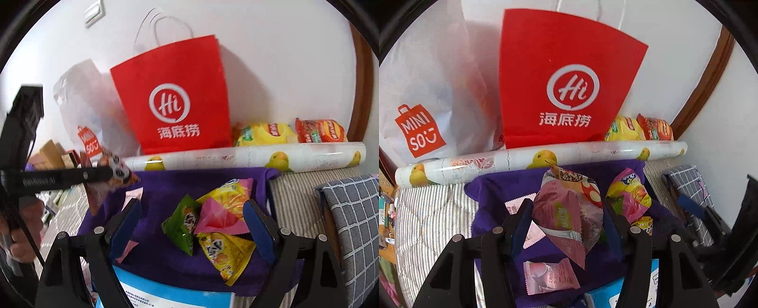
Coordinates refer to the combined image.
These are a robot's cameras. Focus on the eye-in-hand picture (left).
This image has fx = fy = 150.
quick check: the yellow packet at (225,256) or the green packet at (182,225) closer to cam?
The yellow packet

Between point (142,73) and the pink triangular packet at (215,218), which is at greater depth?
Point (142,73)

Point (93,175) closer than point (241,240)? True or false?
True

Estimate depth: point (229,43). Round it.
25 centimeters

